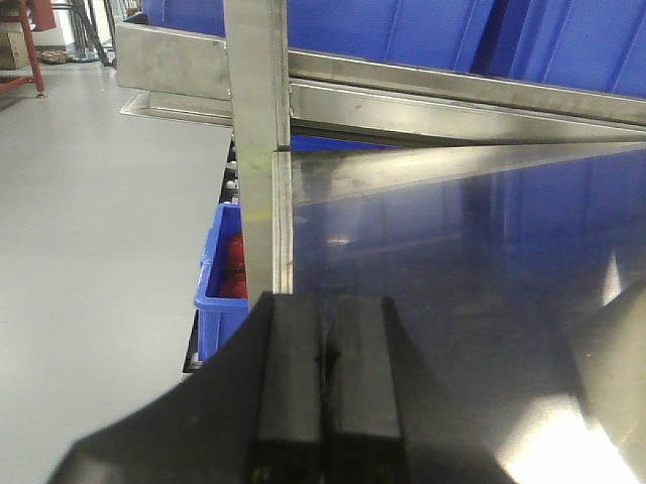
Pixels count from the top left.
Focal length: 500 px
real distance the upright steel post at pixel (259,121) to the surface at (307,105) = 56 millimetres
